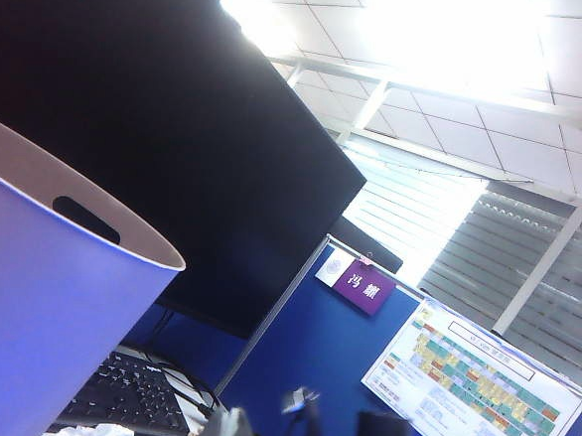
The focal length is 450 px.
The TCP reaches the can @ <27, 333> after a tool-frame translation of 11 centimeters left, 7 centimeters down and 10 centimeters forward.
